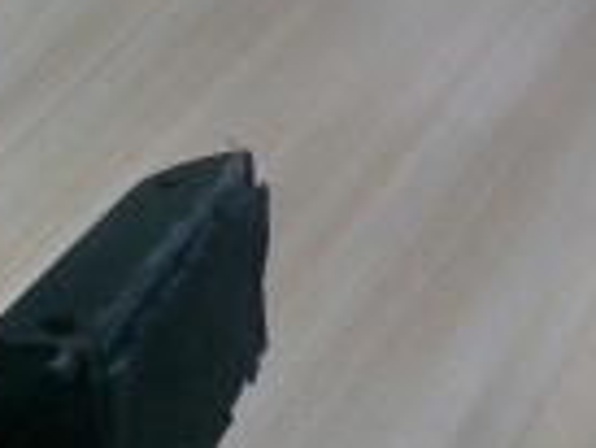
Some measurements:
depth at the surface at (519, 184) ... 160 mm
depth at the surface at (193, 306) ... 83 mm
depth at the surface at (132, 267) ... 79 mm
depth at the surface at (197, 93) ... 181 mm
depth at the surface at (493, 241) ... 155 mm
